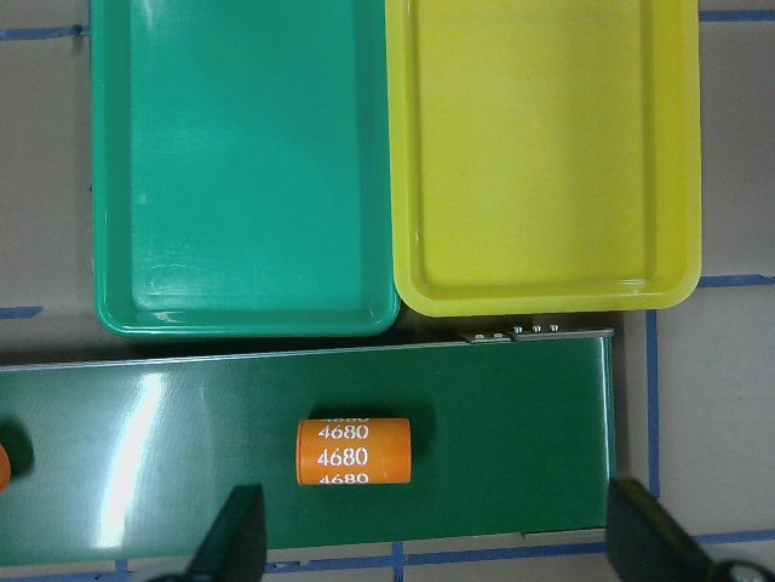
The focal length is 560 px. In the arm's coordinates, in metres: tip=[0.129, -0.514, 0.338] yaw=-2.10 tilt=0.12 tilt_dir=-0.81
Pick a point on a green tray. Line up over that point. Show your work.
Green tray: pixel (244, 160)
Going straight down, the gripper lands at: (395, 376)
Gap right in the image ≈ -0.126 m
Gap up in the image ≈ 0.184 m
Image right, in the arm's axes = (cos(yaw), sin(yaw)) = (cos(-2.10), sin(-2.10)) = (-0.505, -0.863)
Image up, in the arm's axes = (-sin(yaw), cos(yaw)) = (0.863, -0.505)
Move = gap right × image right + gap up × image up = -0.126 × (-0.505, -0.863) + 0.184 × (0.863, -0.505) = (0.222, 0.016) m
Target = tip + move = (0.129, -0.514) + (0.222, 0.016) = (0.351, -0.498) m
Distance to move = √(0.222² + 0.016²) = 0.223 m
Lined up before moving (within 0.02 m)? 0.223 ≥ 0.02, so no
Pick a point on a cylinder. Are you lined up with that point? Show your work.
Cylinder: pixel (340, 451)
Going straight down, the gripper lands at: (395, 376)
Gap right in the image ≈ -0.042 m
Gap up in the image ≈ -0.051 m
Image right, in the arm's axes = (cos(yaw), sin(yaw)) = (cos(-2.10), sin(-2.10)) = (-0.505, -0.863)
Image up, in the arm's axes = (-sin(yaw), cos(yaw)) = (0.863, -0.505)
Move = gap right × image right + gap up × image up = -0.042 × (-0.505, -0.863) + (-0.051) × (0.863, -0.505) = (-0.023, 0.062) m
Target = tip + move = (0.129, -0.514) + (-0.023, 0.062) = (0.106, -0.452) m
Distance to move = √((-0.023)² + 0.062²) = 0.066 m
Lined up (within 0.02 m)? 0.066 ≥ 0.02, so no
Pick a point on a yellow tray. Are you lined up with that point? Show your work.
Yellow tray: pixel (545, 115)
Going straight down, the gripper lands at: (395, 376)
Gap right in the image ≈ 0.141 m
Gap up in the image ≈ 0.222 m
Image right, in the arm's axes = (cos(yaw), sin(yaw)) = (cos(-2.10), sin(-2.10)) = (-0.505, -0.863)
Image up, in the arm's axes = (-sin(yaw), cos(yaw)) = (0.863, -0.505)
Move = gap right × image right + gap up × image up = 0.141 × (-0.505, -0.863) + 0.222 × (0.863, -0.505) = (0.120, -0.234) m
Target = tip + move = (0.129, -0.514) + (0.120, -0.234) = (0.249, -0.748) m
Distance to move = √(0.120² + (-0.234)²) = 0.263 m
Lined up (within 0.02 m)? 0.263 ≥ 0.02, so no
